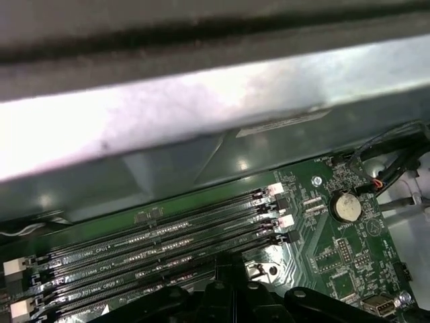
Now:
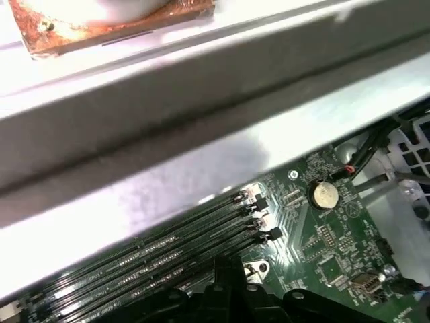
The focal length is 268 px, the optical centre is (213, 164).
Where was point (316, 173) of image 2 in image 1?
[341, 183]
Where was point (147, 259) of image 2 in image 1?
[157, 241]
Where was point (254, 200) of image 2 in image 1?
[275, 199]
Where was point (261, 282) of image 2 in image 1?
[269, 284]
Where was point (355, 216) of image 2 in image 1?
[375, 234]
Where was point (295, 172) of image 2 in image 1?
[319, 179]
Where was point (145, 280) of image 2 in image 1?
[152, 262]
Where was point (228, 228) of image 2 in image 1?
[244, 223]
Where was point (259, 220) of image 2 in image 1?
[276, 220]
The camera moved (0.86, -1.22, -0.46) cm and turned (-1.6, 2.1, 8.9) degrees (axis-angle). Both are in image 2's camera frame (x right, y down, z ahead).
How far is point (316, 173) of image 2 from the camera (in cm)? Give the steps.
In image 1: (341, 183)
Lens distortion: small
Without the rotation = (341, 183) rotated by (1.6, -2.1, -8.9) degrees = (330, 156)
Shift in y = 156 - 173 = -17 px
Pixels from centre = 156 - 164 = -8 px
Depth = (focal length × move down - pixels from centre × move ahead) / shift = (268 × (-1.22) - (-8) × (-0.46)) / (-17) = (-326.96 - 3.68) / (-17) = -330.64 / (-17) = 19.4 cm
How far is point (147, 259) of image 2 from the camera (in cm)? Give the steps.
In image 1: (157, 241)
Lens distortion: small
Without the rotation = (157, 241) rotated by (1.6, -2.1, -8.9) degrees = (159, 242)
Shift in y = 242 - 259 = -17 px
Pixels from centre = 242 - 164 = 78 px
Depth = (focal length × move down - pixels from centre × move ahead) / shift = (268 × (-1.22) - 78 × (-0.46)) / (-17) = (-326.96 - (-35.88)) / (-17) = -291.08 / (-17) = 17.1 cm
